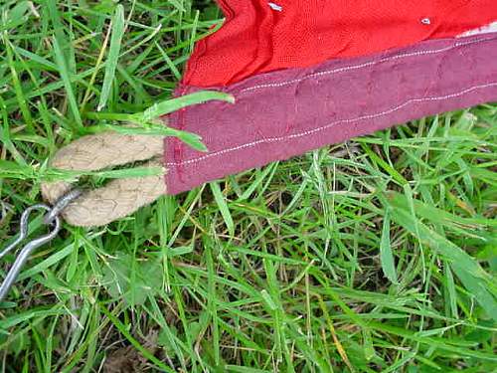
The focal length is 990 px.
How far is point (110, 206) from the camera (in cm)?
64.2
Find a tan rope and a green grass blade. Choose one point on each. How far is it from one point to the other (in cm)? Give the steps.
Tan rope: at (115, 189), depth ≈ 64.5 cm
Green grass blade: at (112, 55), depth ≈ 64.1 cm
Difference in the image plane ≈ 8.7 cm
Depth difference = 64.5 - 64.1 = 0.4 cm
Distance = sqrt(difference in the image plane^2 + depth difference^2) = sqrt(8.7^2 + 0.4^2) = 8.7 cm
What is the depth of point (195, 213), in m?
0.712
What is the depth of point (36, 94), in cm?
66.6
